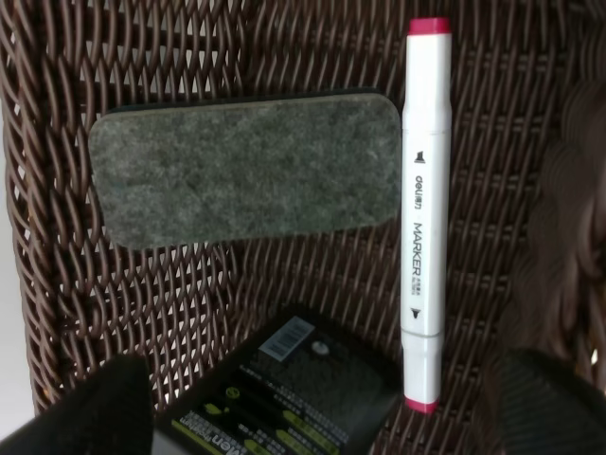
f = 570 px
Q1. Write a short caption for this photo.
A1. Assorted items on brown wicker

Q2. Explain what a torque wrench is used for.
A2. A torque wrench is used to tighten bolts or nuts to a specific torque.

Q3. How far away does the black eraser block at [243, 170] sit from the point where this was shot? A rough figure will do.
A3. The black eraser block at [243, 170] sits about 208 mm away.

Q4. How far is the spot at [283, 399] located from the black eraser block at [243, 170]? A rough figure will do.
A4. Best guess: 86 mm.

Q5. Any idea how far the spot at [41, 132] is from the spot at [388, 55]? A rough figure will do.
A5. It's about 128 mm.

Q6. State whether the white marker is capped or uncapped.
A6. Capped at both ends

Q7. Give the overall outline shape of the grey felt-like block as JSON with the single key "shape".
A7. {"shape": "rounded rectangle"}

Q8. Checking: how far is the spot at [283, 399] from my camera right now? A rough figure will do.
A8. The depth is 215 mm.

